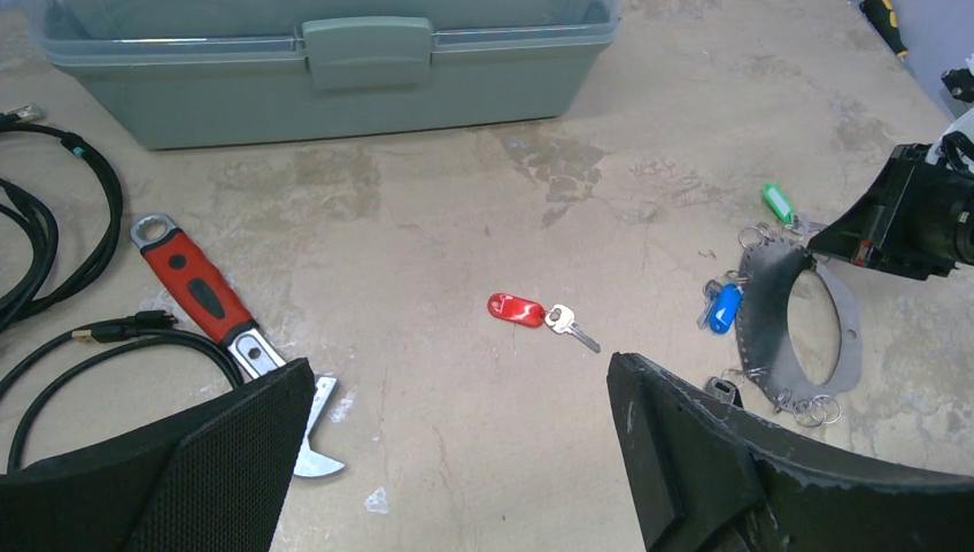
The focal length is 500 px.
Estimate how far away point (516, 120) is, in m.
0.506
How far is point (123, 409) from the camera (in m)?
0.342
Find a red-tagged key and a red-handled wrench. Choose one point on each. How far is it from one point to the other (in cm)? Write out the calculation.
Red-tagged key: pixel (509, 307), depth ~ 41.6 cm
Red-handled wrench: pixel (198, 286), depth ~ 37.1 cm
Gap across the image ~ 23.6 cm
Depth gap = 41.6 - 37.1 = 4.5 cm
Total distance = sqrt(gap across the image**2 + depth gap**2) = sqrt(23.6**2 + 4.5**2) = 24.0 cm
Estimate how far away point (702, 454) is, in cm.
8.7
